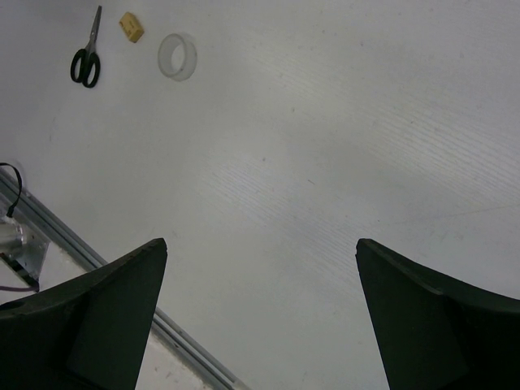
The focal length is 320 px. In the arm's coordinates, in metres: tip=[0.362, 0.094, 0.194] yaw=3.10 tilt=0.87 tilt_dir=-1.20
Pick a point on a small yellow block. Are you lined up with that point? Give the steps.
Small yellow block: pixel (128, 22)
Spot straight below the gripper: (344, 207)
Offset right in the picture ≈ -0.286 m
Offset up in the picture ≈ 0.241 m
Picture right, in the arm's axes = (cos(yaw), sin(yaw)) = (cos(3.10), sin(3.10)) = (-0.999, 0.042)
Picture up, in the arm's axes = (-sin(yaw), cos(yaw)) = (-0.042, -0.999)
Move = offset right · picture right + offset up · picture up = -0.286 · (-0.999, 0.042) + 0.241 · (-0.042, -0.999) = (0.276, -0.253) m
New position = tip + move = (0.362, 0.094) + (0.276, -0.253) = (0.638, -0.159) m
Length of the move = √(0.276² + (-0.253)²) = 0.374 m
Lined up (within 0.02 m)? 0.374 ≥ 0.02, so no
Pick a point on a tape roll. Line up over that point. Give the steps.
Tape roll: pixel (172, 41)
Spot straight below the gripper: (344, 207)
Offset right in the picture ≈ -0.214 m
Offset up in the picture ≈ 0.205 m
Picture right, in the arm's axes = (cos(yaw), sin(yaw)) = (cos(3.10), sin(3.10)) = (-0.999, 0.042)
Picture up, in the arm's axes = (-sin(yaw), cos(yaw)) = (-0.042, -0.999)
Move = offset right · picture right + offset up · picture up = -0.214 · (-0.999, 0.042) + 0.205 · (-0.042, -0.999) = (0.205, -0.214) m
New position = tip + move = (0.362, 0.094) + (0.205, -0.214) = (0.567, -0.120) m
Length of the move = √(0.205² + (-0.214)²) = 0.296 m
Already lined up (within 0.02 m)? 0.296 ≥ 0.02, so no
